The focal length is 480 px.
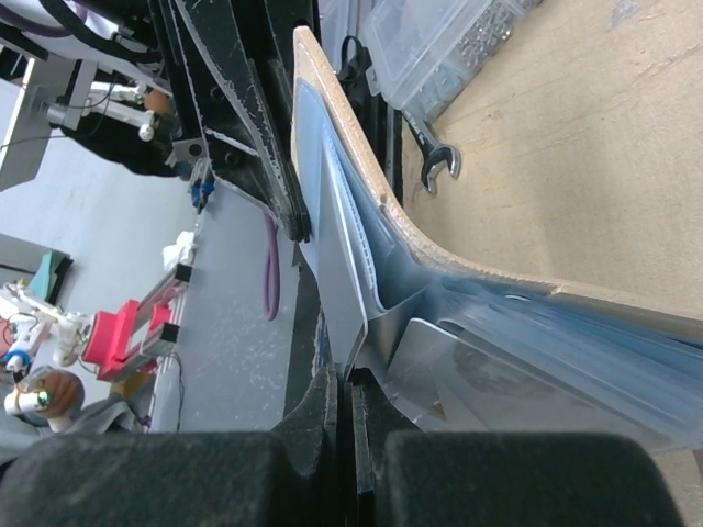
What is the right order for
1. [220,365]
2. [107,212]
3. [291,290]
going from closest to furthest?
[291,290]
[220,365]
[107,212]

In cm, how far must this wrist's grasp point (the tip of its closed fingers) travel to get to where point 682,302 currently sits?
14.2

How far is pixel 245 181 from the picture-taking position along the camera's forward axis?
21.0 centimetres

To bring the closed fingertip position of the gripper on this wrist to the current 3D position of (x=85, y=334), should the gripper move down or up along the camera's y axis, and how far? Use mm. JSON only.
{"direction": "down", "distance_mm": 112}

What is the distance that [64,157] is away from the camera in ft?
8.986

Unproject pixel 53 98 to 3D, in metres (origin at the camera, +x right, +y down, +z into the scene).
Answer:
(-0.714, -0.395, 1.136)

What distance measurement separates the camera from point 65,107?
1142 millimetres

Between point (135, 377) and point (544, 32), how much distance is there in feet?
3.268

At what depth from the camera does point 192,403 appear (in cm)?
61.3

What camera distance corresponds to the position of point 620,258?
214 mm

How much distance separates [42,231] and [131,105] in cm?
139.1

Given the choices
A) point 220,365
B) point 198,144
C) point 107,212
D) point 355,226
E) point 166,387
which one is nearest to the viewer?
point 355,226

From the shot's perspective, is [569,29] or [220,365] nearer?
[569,29]

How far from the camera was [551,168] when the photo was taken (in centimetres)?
26.3

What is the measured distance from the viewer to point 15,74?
9.134 ft

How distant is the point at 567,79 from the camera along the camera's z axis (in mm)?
274

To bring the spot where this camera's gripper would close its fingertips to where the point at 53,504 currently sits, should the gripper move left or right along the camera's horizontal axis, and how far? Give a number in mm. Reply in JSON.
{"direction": "left", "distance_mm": 18}

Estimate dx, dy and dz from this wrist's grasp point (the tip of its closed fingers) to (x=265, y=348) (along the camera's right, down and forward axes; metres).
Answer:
(-0.086, 0.049, 0.339)

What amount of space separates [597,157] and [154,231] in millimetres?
2926

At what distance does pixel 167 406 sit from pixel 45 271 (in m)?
2.177

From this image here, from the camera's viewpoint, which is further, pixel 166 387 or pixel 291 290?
pixel 166 387

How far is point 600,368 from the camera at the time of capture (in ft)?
0.368

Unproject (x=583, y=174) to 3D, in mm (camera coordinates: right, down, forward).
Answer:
(120, -46, 245)

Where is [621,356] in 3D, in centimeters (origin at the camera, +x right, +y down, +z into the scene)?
(6.3, 2.2, 11.0)

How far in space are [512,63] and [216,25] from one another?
0.710 feet

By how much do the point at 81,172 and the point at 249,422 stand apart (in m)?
2.822

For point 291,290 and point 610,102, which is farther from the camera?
point 291,290
